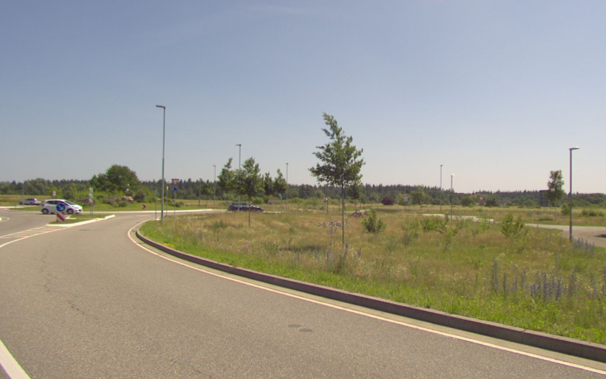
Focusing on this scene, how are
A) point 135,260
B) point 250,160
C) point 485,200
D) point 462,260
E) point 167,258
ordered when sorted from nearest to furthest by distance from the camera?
point 135,260
point 167,258
point 462,260
point 250,160
point 485,200

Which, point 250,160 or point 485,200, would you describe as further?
point 485,200

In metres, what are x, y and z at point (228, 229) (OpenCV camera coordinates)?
(-4.42, 2.34, 28.01)

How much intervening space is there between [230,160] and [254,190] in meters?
13.4

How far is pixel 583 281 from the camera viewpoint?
11.3 metres

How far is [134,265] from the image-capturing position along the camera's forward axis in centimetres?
1236

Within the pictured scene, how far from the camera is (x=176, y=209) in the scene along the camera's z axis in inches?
2618

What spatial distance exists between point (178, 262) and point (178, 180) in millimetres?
37107

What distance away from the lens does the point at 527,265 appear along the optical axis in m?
14.1

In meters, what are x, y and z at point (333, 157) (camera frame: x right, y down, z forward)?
(1.26, -1.28, 18.99)

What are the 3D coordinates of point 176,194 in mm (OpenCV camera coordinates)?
(-13236, 436, 49436)

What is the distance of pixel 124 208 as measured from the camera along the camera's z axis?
61217 millimetres

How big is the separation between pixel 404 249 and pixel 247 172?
14024mm

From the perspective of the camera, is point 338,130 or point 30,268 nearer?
point 30,268

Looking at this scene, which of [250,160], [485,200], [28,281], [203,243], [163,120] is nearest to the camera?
[28,281]

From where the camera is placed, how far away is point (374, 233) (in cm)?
2654

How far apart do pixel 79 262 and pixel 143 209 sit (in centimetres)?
4734

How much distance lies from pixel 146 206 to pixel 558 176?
50.8m

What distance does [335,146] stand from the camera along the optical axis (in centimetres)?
1875

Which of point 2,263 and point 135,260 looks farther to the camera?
point 135,260

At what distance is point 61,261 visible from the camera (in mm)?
13035

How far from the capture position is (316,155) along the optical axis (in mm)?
19370

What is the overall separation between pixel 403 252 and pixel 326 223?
1887cm
